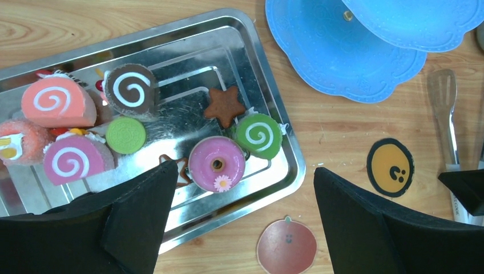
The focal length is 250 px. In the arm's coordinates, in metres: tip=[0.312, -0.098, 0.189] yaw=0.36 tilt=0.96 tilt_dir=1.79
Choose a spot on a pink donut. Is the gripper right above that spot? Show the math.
Pink donut: pixel (217, 164)
Going straight down, the gripper lands at: (221, 163)
Offset right in the image ≈ -0.004 m
Offset up in the image ≈ 0.000 m
Image right, in the arm's axes = (cos(yaw), sin(yaw)) = (cos(0.36), sin(0.36)) = (0.936, 0.352)
Image up, in the arm's axes = (-sin(yaw), cos(yaw)) = (-0.352, 0.936)
Move = offset right × image right + offset up × image up = -0.004 × (0.936, 0.352) + 0.000 × (-0.352, 0.936) = (-0.004, -0.001) m
New position = tip + move = (0.312, -0.098) + (-0.004, -0.001) = (0.308, -0.099) m
Distance to move = √((-0.004)² + (-0.001)²) = 0.004 m
Lined up (within 0.02 m)? 0.004 < 0.02, so yes
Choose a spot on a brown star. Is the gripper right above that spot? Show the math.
Brown star: pixel (225, 106)
Going straight down, the gripper lands at: (221, 163)
Offset right in the image ≈ 0.003 m
Offset up in the image ≈ 0.070 m
Image right, in the arm's axes = (cos(yaw), sin(yaw)) = (cos(0.36), sin(0.36)) = (0.936, 0.352)
Image up, in the arm's axes = (-sin(yaw), cos(yaw)) = (-0.352, 0.936)
Move = offset right × image right + offset up × image up = 0.003 × (0.936, 0.352) + 0.070 × (-0.352, 0.936) = (-0.022, 0.067) m
New position = tip + move = (0.312, -0.098) + (-0.022, 0.067) = (0.290, -0.031) m
Distance to move = √((-0.022)² + 0.067²) = 0.071 m
Lined up (within 0.02 m)? 0.071 ≥ 0.02, so no
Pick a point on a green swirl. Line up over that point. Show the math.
Green swirl: pixel (258, 135)
Going straight down, the gripper lands at: (221, 163)
Offset right in the image ≈ 0.043 m
Offset up in the image ≈ 0.034 m
Image right, in the arm's axes = (cos(yaw), sin(yaw)) = (cos(0.36), sin(0.36)) = (0.936, 0.352)
Image up, in the arm's axes = (-sin(yaw), cos(yaw)) = (-0.352, 0.936)
Move = offset right × image right + offset up × image up = 0.043 × (0.936, 0.352) + 0.034 × (-0.352, 0.936) = (0.028, 0.047) m
New position = tip + move = (0.312, -0.098) + (0.028, 0.047) = (0.340, -0.051) m
Distance to move = √(0.028² + 0.047²) = 0.055 m
Lined up already (within 0.02 m)? 0.055 ≥ 0.02, so no
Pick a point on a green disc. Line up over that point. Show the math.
Green disc: pixel (125, 135)
Going straight down, the gripper lands at: (221, 163)
Offset right in the image ≈ -0.112 m
Offset up in the image ≈ 0.031 m
Image right, in the arm's axes = (cos(yaw), sin(yaw)) = (cos(0.36), sin(0.36)) = (0.936, 0.352)
Image up, in the arm's axes = (-sin(yaw), cos(yaw)) = (-0.352, 0.936)
Move = offset right × image right + offset up × image up = -0.112 × (0.936, 0.352) + 0.031 × (-0.352, 0.936) = (-0.116, -0.010) m
New position = tip + move = (0.312, -0.098) + (-0.116, -0.010) = (0.196, -0.108) m
Distance to move = √((-0.116)² + (-0.010)²) = 0.116 m
Lined up already (within 0.02 m)? 0.116 ≥ 0.02, so no
